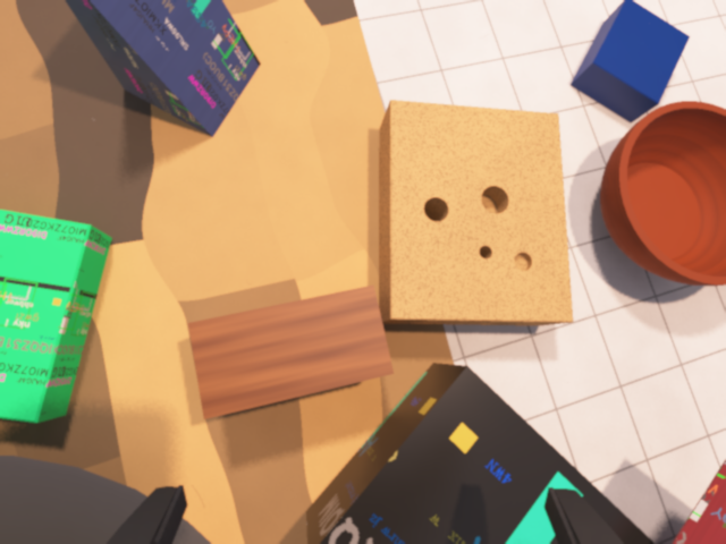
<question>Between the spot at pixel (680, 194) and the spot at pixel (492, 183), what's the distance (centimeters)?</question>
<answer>12 cm</answer>
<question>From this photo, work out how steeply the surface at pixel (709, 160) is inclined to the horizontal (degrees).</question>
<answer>61°</answer>
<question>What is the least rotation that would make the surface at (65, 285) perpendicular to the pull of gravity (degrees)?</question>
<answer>1°</answer>
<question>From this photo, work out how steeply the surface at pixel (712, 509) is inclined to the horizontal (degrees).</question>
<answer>60°</answer>
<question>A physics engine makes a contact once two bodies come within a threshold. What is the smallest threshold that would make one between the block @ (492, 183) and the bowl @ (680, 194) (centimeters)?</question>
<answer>2 cm</answer>
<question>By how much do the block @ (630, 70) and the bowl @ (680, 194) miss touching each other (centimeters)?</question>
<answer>1 cm</answer>
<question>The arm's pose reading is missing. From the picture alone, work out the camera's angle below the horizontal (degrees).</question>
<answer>77°</answer>
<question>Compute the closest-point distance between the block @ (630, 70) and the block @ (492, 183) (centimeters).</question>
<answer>4 cm</answer>
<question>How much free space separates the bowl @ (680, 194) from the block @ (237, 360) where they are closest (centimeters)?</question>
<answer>12 cm</answer>
